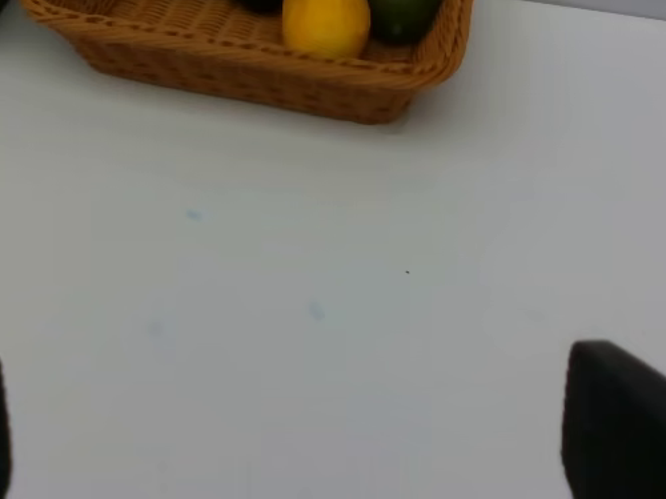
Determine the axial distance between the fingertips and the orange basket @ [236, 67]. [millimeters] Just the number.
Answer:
432
